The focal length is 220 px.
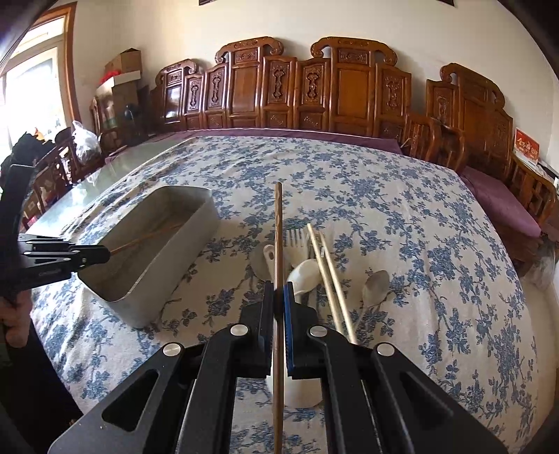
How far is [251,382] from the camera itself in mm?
152

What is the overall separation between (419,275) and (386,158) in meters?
0.43

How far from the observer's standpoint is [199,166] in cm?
51.0

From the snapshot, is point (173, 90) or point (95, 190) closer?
point (95, 190)

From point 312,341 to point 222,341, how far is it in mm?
34

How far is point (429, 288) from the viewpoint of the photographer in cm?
20.8

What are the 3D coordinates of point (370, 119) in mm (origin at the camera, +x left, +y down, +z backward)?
(-534, -670, -1029)

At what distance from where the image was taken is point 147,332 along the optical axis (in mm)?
183

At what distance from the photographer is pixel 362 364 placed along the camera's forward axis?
0.214 ft

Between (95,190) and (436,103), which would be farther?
(436,103)

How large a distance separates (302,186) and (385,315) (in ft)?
0.92

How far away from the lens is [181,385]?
0.184 feet

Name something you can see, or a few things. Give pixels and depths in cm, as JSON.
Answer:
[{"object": "metal spoon", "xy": [376, 284], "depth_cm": 21.0}, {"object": "white fork", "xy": [296, 238], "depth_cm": 27.3}]

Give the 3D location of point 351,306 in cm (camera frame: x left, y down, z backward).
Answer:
(-7.5, 7.3, -20.5)

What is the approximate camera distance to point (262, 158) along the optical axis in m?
0.52

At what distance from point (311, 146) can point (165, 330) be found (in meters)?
0.56

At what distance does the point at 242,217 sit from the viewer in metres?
0.33
